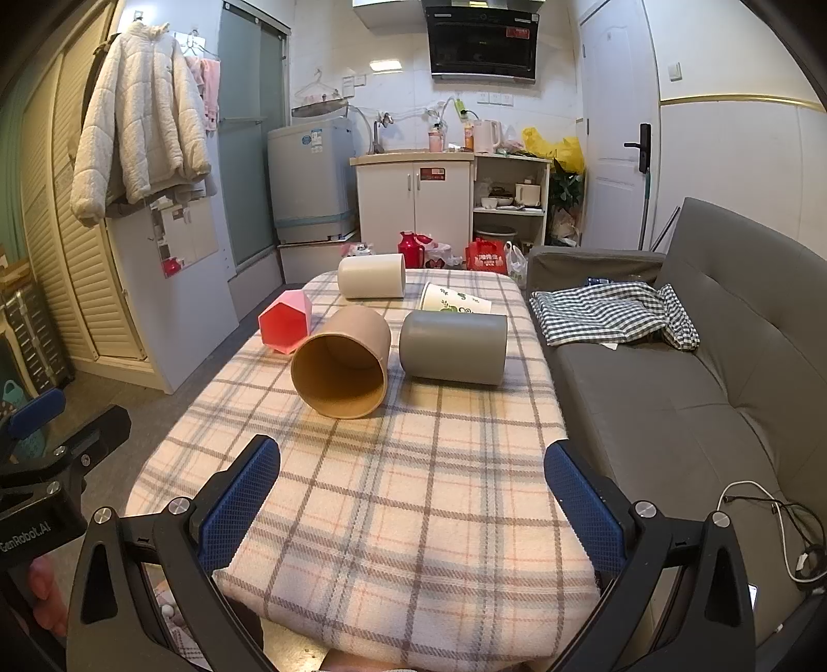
How far does the cream cup at (372, 275) extend at its longest? -> roughly 0.108 meters
Which one is closer to the lens, the brown paper cup at (343, 362) or the plaid-covered table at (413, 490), in this image? -> the plaid-covered table
hey which is further back, the white patterned cup at (455, 301) or the grey cup at (454, 348) -> the white patterned cup
Which is the far one, the grey sofa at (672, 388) or the checked cloth? -> the checked cloth
